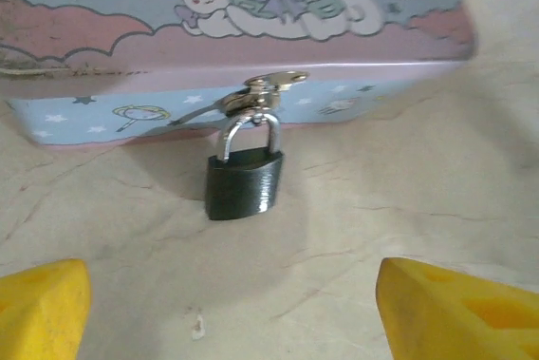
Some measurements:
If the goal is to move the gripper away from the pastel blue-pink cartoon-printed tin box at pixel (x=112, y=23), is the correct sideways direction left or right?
Right

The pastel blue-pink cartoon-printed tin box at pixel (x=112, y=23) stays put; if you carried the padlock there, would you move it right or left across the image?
Left

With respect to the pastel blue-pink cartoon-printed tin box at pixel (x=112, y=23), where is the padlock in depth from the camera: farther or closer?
Farther

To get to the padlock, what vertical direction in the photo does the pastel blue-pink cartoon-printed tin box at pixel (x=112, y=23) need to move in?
Down

